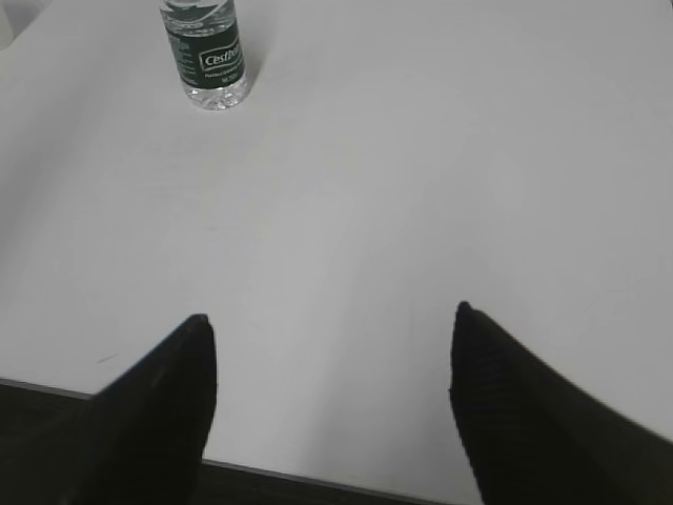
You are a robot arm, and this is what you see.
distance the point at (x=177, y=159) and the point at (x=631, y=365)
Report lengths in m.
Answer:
0.387
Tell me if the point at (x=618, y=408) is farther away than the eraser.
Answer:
eraser not found
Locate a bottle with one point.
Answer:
(x=207, y=58)
